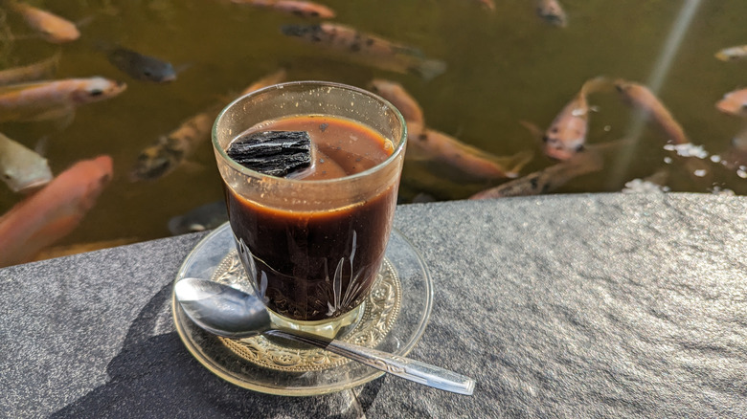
the glass saucer at (311,364) grasp width	0.110 meters.
the spoon handle at (387,362) size along longest axis	0.089 meters.
bigger object the glass rim at (310,182) | the metal spoon at (255,320)	The metal spoon.
